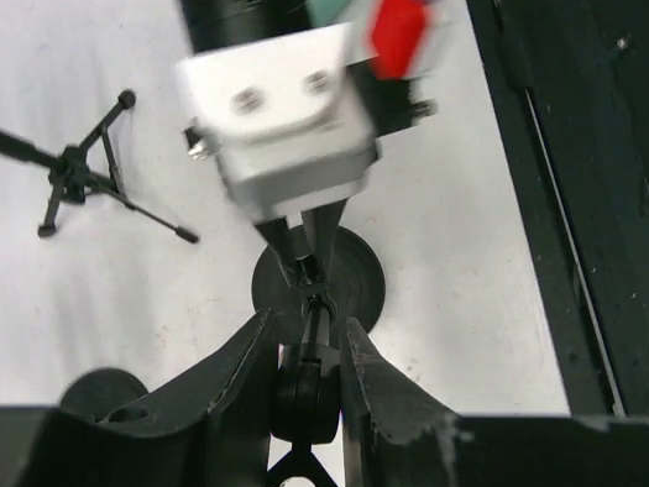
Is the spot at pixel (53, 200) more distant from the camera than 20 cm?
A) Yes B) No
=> A
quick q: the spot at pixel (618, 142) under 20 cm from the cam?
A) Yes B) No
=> B
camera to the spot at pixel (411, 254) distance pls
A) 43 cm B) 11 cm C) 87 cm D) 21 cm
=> A
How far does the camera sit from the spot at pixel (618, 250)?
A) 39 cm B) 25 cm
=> A
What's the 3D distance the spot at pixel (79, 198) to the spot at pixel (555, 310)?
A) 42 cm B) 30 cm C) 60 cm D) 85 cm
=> A
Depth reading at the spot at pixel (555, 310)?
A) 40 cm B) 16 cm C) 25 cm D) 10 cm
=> A
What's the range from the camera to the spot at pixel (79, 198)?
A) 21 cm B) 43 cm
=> B
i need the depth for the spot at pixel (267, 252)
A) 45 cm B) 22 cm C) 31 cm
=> A
